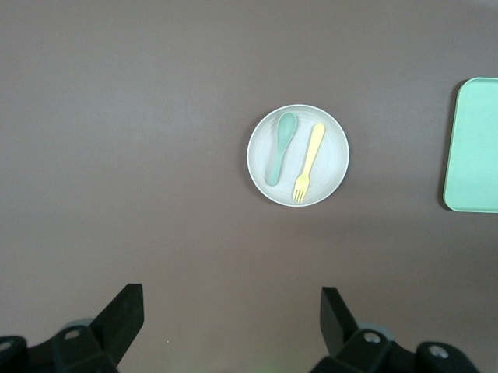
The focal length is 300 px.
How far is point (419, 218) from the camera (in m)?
0.630
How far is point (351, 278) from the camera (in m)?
0.649
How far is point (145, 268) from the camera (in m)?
0.646
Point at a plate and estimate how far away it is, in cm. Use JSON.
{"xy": [261, 168], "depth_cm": 61.1}
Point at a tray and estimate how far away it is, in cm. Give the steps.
Position in the image: (473, 144)
Opposite edges: (470, 79), (470, 211)
Size in the image = 211 − 79 = 132 px
Physical size ≈ 26.5 cm
Distance from the camera = focal length × physical size ÷ size in the image = 300 × 26.5 ÷ 132 = 60.2 cm
